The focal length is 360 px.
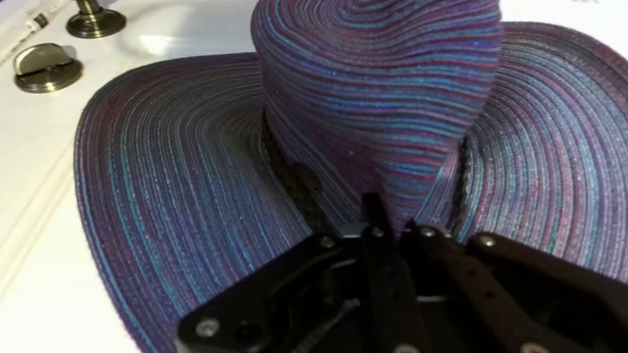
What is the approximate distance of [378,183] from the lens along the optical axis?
0.536 feet

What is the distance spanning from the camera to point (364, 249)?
0.114 metres

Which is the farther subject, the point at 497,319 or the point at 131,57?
the point at 131,57

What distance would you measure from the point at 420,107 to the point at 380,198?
4.4 cm

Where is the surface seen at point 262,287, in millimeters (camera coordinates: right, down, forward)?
(-14, 30, 98)

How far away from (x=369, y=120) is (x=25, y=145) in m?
0.355

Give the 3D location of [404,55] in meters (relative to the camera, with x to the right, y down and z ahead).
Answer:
(0.038, -0.052, 0.152)

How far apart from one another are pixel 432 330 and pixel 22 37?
57.7 cm

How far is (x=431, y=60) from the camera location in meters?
0.146

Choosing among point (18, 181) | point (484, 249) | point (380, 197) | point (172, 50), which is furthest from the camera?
point (172, 50)

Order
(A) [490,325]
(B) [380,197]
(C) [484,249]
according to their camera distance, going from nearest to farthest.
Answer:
(A) [490,325], (C) [484,249], (B) [380,197]

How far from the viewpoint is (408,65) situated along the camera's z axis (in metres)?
0.149

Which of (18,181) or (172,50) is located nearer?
(18,181)

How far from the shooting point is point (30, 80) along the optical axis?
0.391m

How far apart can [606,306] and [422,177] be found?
75mm

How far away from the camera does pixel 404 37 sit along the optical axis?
6.11 inches

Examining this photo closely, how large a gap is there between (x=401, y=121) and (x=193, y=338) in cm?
11.0

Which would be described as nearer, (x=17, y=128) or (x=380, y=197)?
(x=380, y=197)

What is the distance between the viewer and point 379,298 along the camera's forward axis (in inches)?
3.40

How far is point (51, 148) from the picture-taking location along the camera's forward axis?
1.125 ft

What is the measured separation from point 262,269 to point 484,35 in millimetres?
121

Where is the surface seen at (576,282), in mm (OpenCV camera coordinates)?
(72, 29, 99)

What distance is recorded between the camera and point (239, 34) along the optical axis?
0.475 m
